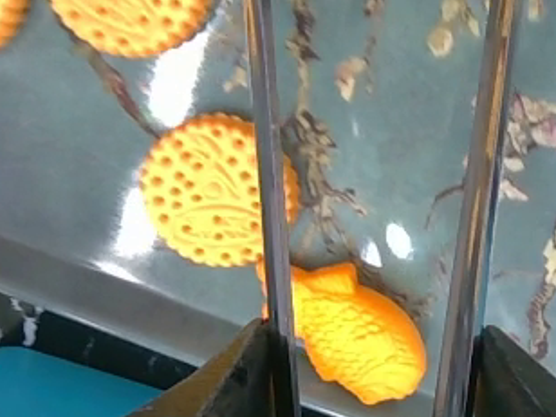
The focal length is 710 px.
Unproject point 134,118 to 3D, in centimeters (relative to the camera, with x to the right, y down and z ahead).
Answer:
(-4.4, -2.8, 23.1)

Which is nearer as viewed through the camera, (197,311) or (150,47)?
(150,47)

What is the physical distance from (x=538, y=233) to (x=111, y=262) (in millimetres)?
142

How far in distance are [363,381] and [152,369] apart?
8.1 centimetres

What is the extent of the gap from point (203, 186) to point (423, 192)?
68 mm

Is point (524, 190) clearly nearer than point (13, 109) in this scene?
Yes

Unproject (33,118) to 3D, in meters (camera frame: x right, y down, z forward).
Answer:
(-0.076, -0.028, 0.239)

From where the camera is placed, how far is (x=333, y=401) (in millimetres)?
233

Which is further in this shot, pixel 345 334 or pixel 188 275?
pixel 188 275

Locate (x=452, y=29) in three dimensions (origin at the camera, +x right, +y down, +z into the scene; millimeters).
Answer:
(51, -52, 204)

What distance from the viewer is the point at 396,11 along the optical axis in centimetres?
20.6

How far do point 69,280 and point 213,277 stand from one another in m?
0.048

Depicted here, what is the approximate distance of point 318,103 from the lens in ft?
0.715

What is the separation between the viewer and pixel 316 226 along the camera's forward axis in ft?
0.751

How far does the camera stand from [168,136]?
0.717ft

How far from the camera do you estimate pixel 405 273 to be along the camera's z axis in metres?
0.228

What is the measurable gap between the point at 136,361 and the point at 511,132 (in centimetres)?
15.4

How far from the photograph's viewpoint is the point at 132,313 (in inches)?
9.59

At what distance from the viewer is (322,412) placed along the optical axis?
0.764ft

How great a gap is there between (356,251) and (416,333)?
3.2cm

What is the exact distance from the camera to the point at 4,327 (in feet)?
0.881
